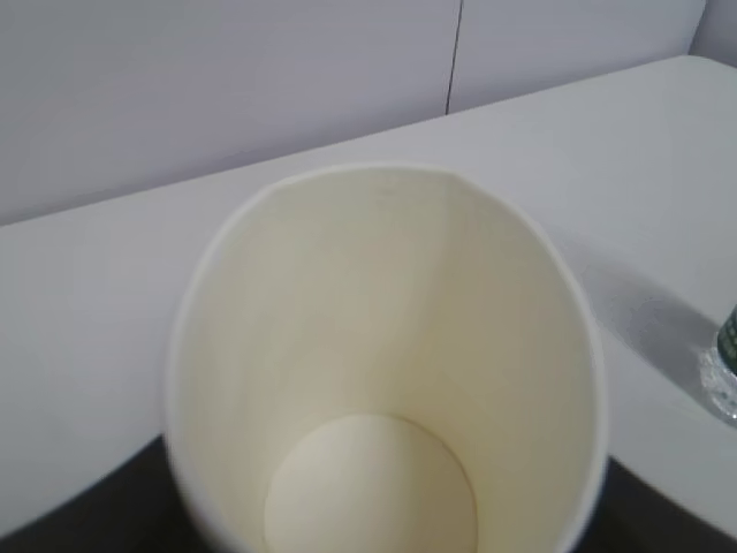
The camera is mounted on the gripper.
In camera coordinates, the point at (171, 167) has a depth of 42.0 centimeters.
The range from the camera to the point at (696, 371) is 29.6 centimeters.
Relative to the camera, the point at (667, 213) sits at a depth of 40.8 centimeters.
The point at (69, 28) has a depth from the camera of 33.5 centimeters.
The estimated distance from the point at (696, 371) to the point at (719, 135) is 30.9 centimeters.
